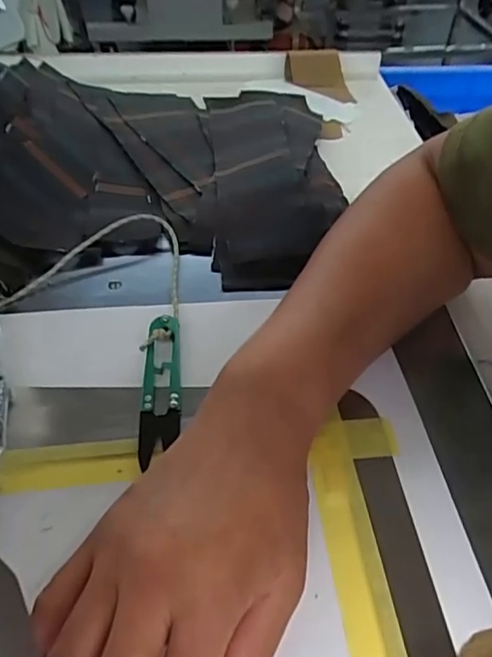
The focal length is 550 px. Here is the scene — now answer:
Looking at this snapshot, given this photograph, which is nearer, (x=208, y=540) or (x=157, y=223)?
(x=208, y=540)

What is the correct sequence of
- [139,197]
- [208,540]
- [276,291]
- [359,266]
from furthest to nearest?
[139,197] → [276,291] → [359,266] → [208,540]

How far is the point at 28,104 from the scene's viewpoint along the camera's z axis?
1.557 ft

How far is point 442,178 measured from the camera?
326mm

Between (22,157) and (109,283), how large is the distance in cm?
13.9

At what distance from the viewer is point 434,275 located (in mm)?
330

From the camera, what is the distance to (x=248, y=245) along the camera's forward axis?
1.311ft

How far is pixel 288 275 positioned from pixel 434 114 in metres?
0.489

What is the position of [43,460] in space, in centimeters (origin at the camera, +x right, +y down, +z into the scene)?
(-10.5, 6.8, 28.9)

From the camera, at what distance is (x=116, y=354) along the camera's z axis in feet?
1.123

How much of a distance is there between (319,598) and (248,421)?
8.7cm

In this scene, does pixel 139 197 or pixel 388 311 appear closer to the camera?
pixel 388 311

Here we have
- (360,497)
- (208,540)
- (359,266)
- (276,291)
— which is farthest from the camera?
(276,291)

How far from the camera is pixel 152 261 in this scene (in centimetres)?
40.0

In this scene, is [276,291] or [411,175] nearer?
[411,175]

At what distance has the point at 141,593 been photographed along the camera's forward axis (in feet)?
0.640

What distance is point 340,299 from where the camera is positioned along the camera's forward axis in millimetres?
289

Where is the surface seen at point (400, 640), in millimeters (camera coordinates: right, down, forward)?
(66, 134, 230)

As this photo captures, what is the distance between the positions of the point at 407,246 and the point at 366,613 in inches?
7.72

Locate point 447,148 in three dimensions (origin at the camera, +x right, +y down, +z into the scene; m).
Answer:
(0.122, -0.109, 0.331)

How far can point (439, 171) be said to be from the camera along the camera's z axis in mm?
330

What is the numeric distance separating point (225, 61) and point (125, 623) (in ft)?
2.043

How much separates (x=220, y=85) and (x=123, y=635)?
591 millimetres
